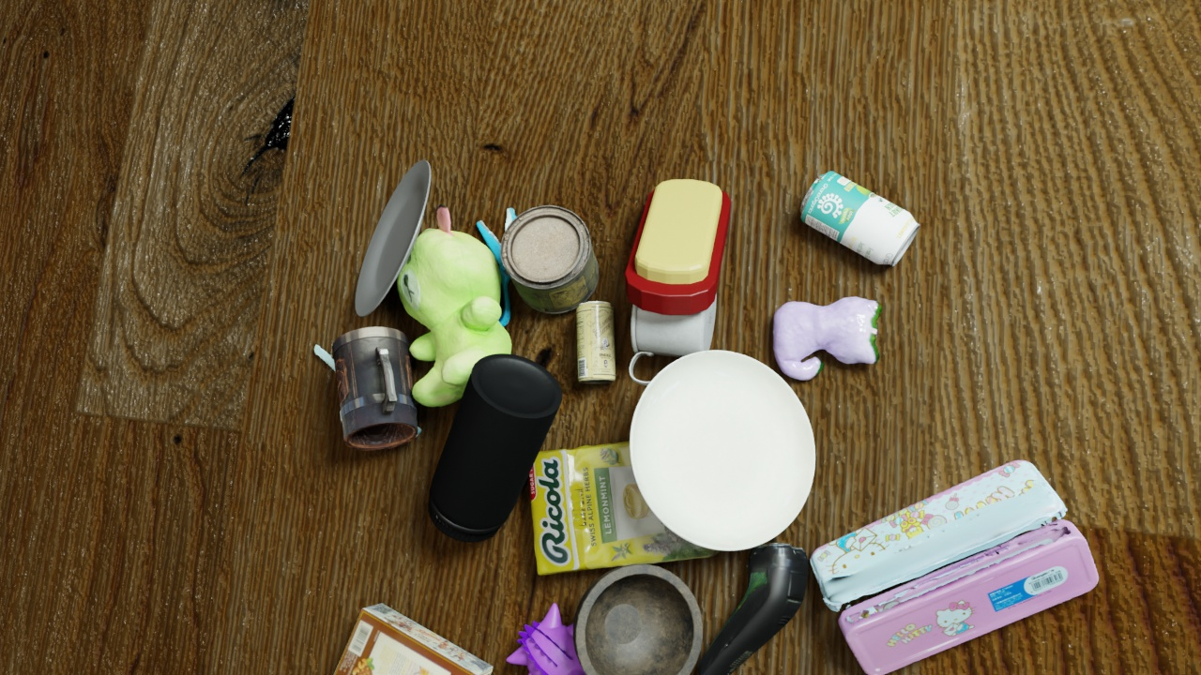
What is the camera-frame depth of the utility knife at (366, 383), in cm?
95.3
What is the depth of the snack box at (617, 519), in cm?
83.6
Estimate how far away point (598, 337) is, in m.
0.855
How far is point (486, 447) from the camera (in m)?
0.785
